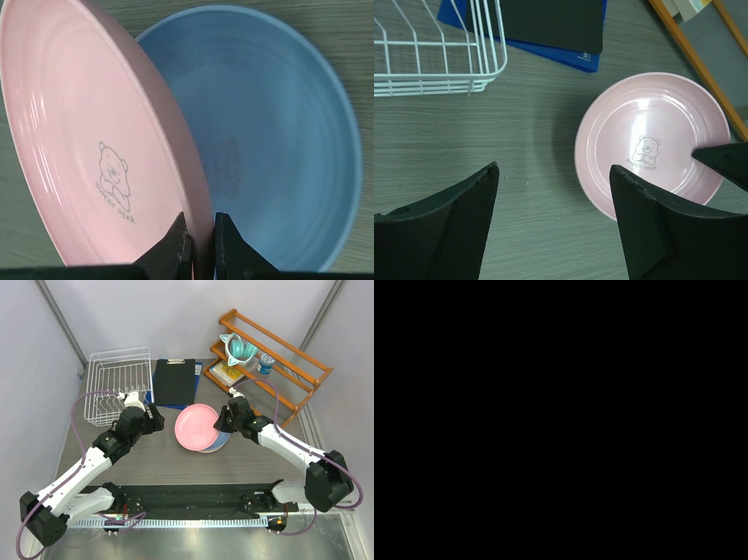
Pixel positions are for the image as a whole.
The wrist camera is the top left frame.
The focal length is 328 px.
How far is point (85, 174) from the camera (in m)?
0.215
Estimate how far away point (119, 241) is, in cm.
21.3
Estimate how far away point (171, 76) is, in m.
0.234
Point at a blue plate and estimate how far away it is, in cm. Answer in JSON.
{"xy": [279, 140], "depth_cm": 20.8}
